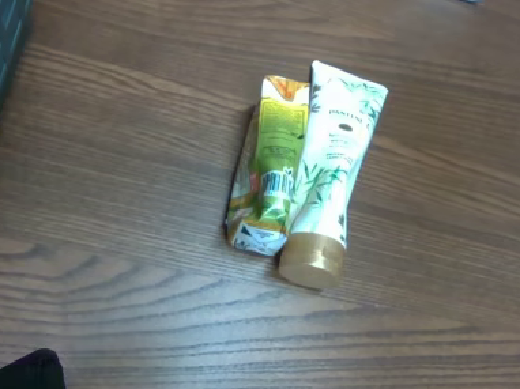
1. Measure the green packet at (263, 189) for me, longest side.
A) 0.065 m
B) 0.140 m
B
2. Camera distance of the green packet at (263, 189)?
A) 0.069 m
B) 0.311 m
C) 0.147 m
B
